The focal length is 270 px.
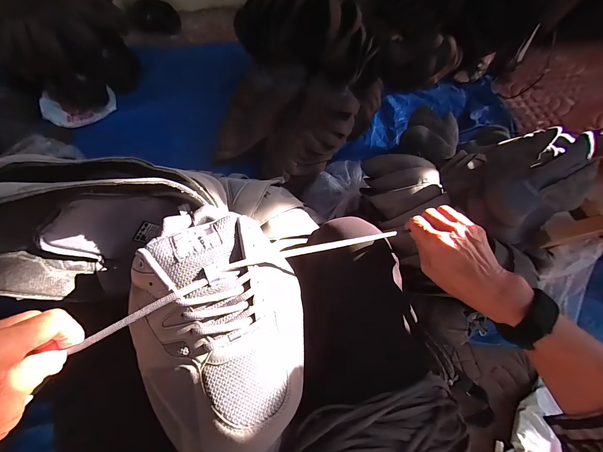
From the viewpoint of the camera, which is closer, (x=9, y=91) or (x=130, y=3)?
(x=9, y=91)

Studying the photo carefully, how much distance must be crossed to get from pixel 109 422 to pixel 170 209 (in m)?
0.231

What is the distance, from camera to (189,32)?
1.267 meters

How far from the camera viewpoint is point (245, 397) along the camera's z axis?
222 mm

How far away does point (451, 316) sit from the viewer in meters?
0.596

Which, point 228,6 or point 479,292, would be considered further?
point 228,6

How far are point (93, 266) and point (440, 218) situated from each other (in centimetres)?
42.0

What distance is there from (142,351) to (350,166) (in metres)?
0.773

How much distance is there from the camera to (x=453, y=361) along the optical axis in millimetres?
699

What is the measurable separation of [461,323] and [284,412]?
0.509 metres

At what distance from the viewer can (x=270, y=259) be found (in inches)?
11.52

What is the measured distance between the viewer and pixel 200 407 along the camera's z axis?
22.3cm

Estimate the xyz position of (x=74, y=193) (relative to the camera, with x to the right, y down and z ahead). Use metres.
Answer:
(-0.206, -0.030, 0.245)

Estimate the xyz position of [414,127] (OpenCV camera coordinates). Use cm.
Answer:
(36.2, -31.7, 86.6)

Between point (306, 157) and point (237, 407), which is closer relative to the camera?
point (237, 407)

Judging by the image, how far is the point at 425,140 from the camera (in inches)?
33.23

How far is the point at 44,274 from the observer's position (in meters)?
0.268

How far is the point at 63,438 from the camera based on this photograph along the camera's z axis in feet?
0.871

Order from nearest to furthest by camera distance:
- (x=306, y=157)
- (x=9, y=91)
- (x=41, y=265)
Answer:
(x=41, y=265) → (x=306, y=157) → (x=9, y=91)

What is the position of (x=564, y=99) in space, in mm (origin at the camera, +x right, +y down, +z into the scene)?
(1052, -505, 1079)

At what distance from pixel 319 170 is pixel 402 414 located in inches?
27.68

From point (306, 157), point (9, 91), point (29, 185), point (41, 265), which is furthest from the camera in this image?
point (9, 91)

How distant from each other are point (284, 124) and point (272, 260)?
0.675 metres
